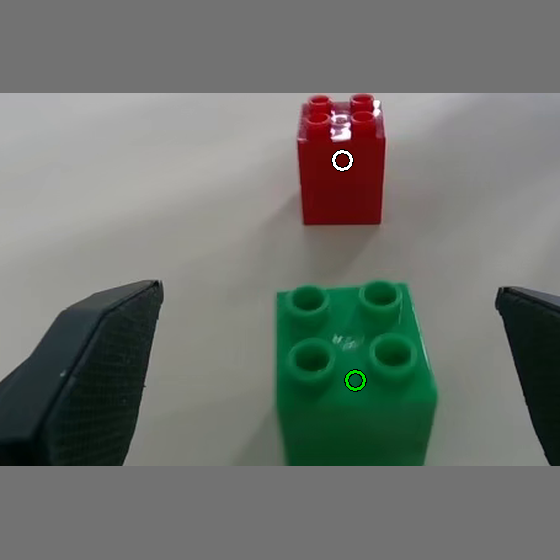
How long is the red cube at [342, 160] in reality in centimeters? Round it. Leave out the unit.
5
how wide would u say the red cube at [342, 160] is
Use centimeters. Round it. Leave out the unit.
3
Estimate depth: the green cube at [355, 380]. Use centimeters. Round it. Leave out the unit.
10
